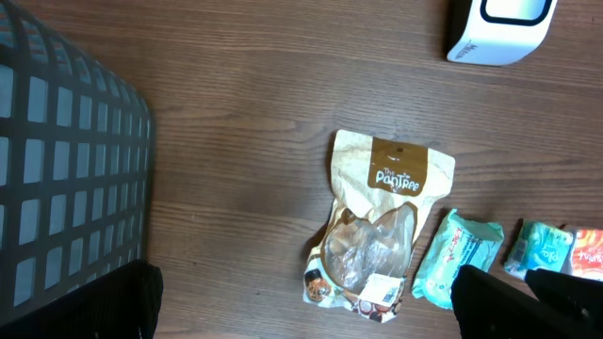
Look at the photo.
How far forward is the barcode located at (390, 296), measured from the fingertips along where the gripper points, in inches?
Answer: approx. 7.7 inches
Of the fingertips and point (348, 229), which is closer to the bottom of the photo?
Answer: the fingertips
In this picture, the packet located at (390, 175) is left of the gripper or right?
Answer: right
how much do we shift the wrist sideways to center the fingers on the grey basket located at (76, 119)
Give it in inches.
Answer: 6.3 inches left
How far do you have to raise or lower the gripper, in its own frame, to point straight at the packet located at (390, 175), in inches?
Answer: 3.4 inches down
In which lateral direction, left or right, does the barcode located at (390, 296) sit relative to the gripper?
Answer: right
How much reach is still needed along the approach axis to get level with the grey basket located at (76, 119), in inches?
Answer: approx. 5.4 inches
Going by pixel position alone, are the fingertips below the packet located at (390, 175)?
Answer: yes
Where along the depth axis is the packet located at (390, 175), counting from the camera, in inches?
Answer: approx. 13.7 inches
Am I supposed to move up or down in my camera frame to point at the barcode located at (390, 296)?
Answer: down
